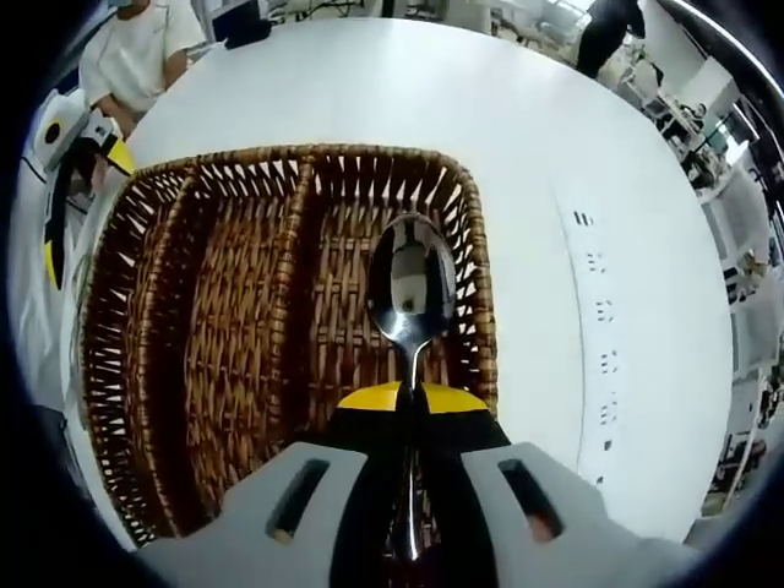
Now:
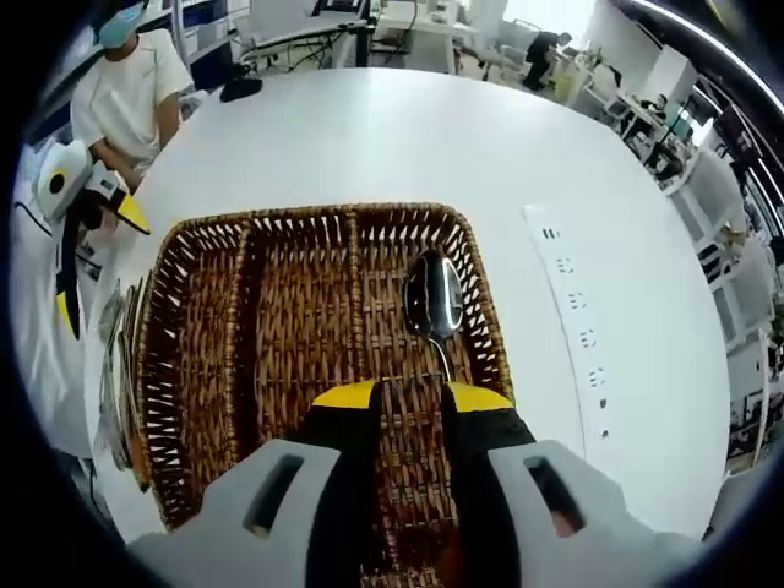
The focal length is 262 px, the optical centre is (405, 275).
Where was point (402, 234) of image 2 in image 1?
[385, 191]
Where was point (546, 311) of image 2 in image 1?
[566, 320]
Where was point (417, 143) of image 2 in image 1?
[430, 92]
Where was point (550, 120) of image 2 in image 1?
[590, 98]
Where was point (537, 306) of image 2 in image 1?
[555, 312]
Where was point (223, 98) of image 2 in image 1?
[228, 45]
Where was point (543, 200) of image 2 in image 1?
[577, 178]
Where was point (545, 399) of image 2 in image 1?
[542, 436]
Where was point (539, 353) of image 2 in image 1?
[547, 375]
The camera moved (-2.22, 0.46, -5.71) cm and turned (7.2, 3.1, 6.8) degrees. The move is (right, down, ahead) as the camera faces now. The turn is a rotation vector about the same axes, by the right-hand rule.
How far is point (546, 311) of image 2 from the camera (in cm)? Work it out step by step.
In image 1: (566, 320)
Lens distortion: too large to triangulate
Estimated depth ≈ 21.3 cm
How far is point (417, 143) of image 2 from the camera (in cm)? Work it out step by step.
In image 1: (430, 92)
Lens distortion: too large to triangulate
Estimated depth ≈ 30.4 cm
